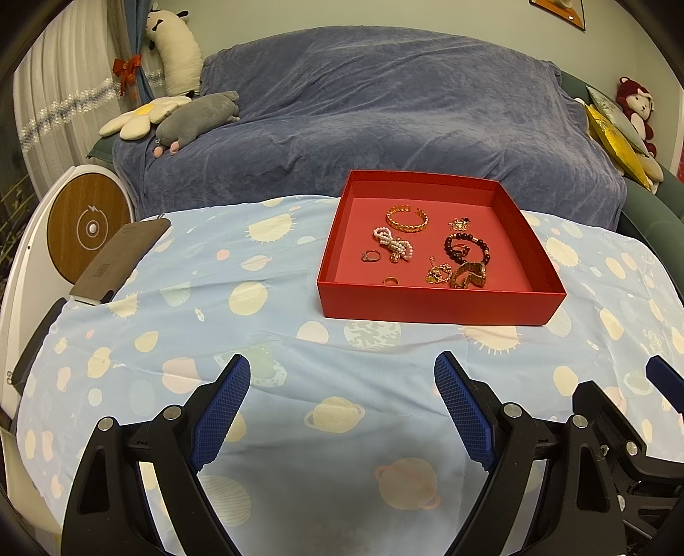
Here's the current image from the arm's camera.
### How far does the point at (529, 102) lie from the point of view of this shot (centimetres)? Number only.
79.4

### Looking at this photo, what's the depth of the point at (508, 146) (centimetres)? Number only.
67.4

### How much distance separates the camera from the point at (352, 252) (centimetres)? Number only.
31.8

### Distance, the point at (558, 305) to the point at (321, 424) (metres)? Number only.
0.244

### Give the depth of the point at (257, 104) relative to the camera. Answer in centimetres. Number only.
103.4

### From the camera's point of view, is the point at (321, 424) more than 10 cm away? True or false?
true

